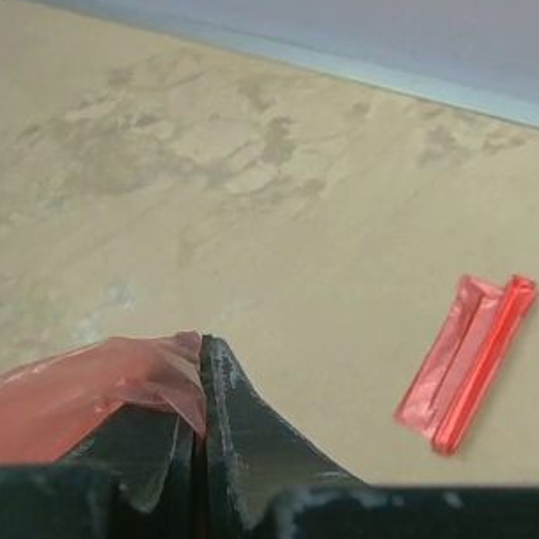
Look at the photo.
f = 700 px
<question>gripper aperture needed for the small red scrap?</question>
<answer>4.2 cm</answer>
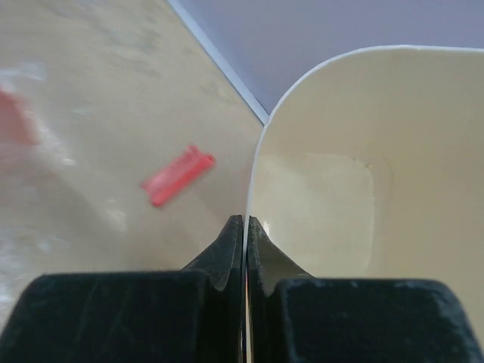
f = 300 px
<question>gripper aperture needed for the narrow red plastic strip @ 167,183?</question>
<answer>4.4 cm</answer>
